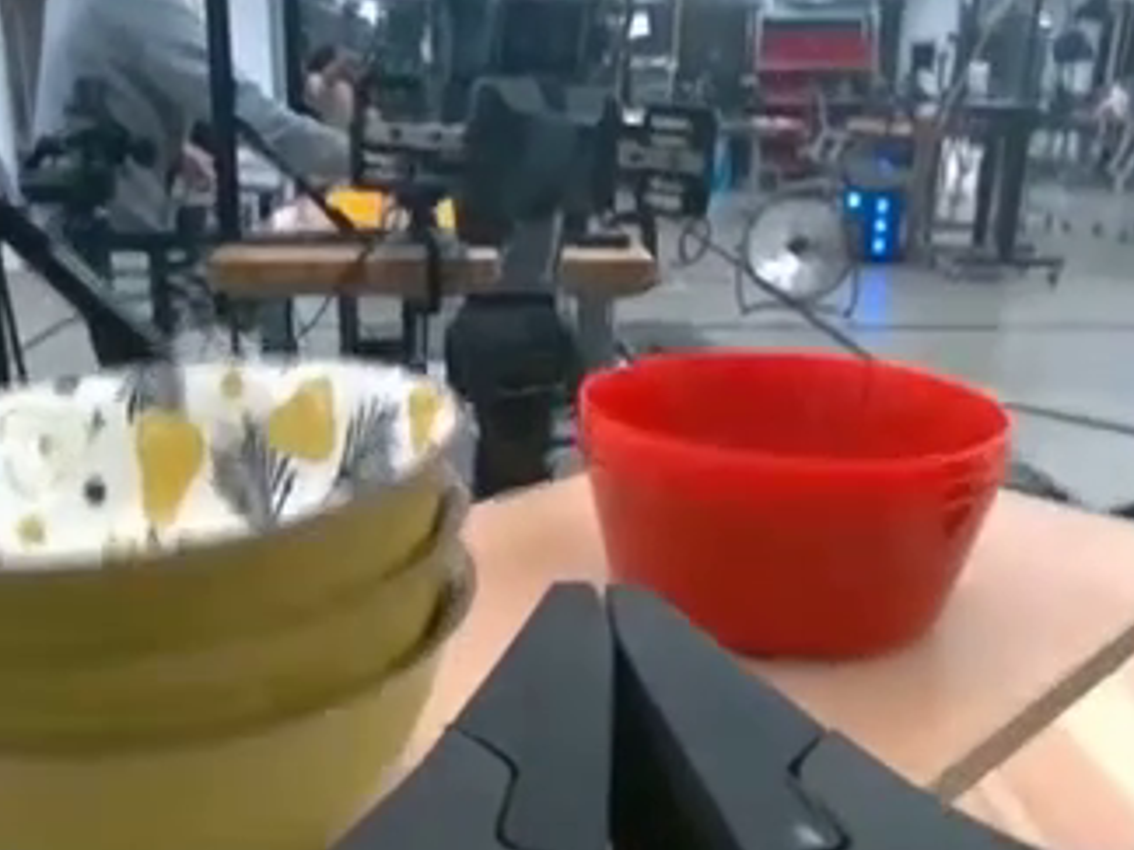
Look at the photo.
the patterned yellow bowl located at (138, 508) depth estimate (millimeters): 257
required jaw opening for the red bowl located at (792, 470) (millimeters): 102
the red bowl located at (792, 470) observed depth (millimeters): 270
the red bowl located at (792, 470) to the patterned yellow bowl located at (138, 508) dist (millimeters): 152
